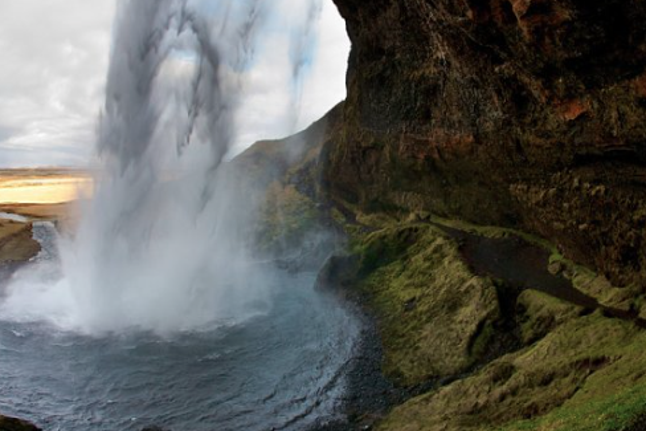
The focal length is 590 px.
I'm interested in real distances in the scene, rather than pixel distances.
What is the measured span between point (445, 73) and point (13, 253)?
33.0 m

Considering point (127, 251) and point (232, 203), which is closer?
point (127, 251)

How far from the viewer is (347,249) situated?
28.8 metres

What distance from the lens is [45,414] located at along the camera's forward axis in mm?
17015

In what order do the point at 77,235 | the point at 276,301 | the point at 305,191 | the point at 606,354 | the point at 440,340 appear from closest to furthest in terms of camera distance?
the point at 606,354
the point at 440,340
the point at 276,301
the point at 77,235
the point at 305,191

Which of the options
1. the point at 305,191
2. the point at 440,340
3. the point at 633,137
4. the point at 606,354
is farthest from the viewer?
the point at 305,191

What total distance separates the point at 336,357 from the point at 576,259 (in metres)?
8.45

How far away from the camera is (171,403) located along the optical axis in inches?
675

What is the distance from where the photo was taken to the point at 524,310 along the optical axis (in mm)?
17093

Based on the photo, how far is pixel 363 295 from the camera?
964 inches

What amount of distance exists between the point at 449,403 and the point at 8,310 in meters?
21.0

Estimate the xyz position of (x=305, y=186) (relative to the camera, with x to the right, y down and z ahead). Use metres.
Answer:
(-1.24, -2.12, 41.97)

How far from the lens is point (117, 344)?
70.9 feet

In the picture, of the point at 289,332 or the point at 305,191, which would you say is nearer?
the point at 289,332

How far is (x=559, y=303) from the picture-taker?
1613cm

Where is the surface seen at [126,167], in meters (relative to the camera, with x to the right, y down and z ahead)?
(-10.14, -2.50, 30.63)

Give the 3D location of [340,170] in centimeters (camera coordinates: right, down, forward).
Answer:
(115, -283, 3637)

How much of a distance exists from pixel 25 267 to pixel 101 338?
1842 cm

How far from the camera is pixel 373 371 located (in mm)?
18024

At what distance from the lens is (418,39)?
25849mm

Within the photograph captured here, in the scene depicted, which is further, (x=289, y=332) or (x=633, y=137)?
(x=289, y=332)

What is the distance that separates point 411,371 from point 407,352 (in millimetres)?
1304

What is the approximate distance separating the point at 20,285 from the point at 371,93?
21.1m
